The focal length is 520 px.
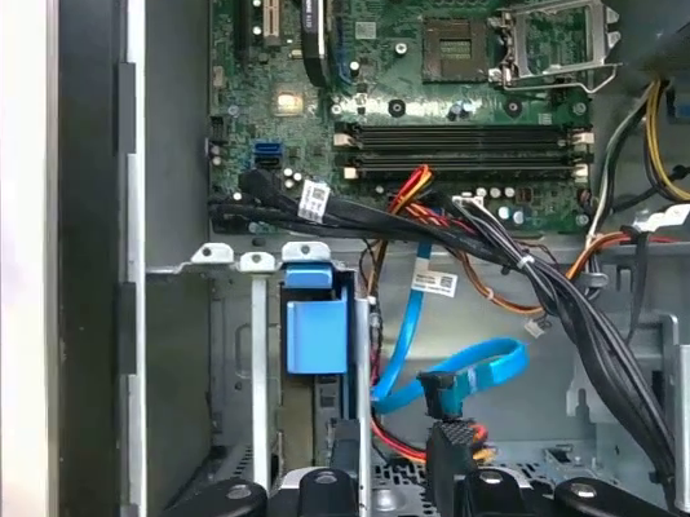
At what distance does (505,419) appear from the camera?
341mm

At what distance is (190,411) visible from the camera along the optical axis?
297 millimetres

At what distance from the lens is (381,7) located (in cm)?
33.0

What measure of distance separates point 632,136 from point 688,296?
0.144 meters

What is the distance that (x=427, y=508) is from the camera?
0.907 ft

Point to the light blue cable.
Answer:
(472, 359)

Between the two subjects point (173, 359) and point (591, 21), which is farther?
point (591, 21)

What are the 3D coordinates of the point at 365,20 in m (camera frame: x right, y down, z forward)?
(0.013, -0.156, 0.331)

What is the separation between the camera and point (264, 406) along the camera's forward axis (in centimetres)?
19.2

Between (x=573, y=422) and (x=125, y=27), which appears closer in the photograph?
(x=125, y=27)

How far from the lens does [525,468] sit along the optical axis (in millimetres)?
321

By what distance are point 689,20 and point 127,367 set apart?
0.944 feet

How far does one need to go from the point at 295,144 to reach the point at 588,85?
0.617 feet

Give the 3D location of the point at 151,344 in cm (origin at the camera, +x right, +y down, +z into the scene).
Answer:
(-9.1, 4.0, 24.5)

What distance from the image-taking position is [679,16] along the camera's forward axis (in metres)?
0.240

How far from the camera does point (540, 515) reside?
0.108 m

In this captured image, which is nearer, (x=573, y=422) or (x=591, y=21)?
(x=591, y=21)

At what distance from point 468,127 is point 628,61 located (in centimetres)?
9.9
